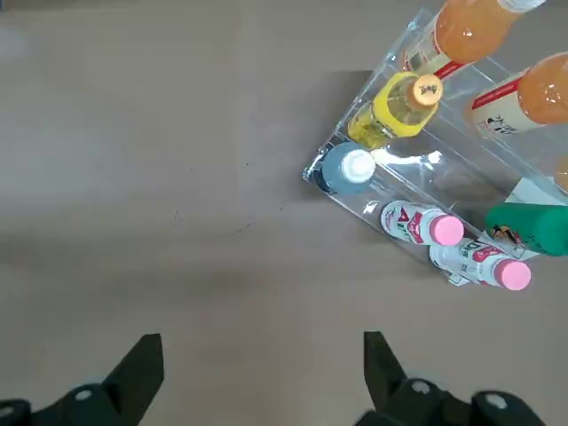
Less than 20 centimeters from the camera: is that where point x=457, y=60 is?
nope
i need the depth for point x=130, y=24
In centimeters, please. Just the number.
60
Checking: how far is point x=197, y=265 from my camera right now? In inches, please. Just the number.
25
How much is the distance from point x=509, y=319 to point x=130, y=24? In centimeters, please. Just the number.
89
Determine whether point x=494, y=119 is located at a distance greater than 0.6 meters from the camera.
nope
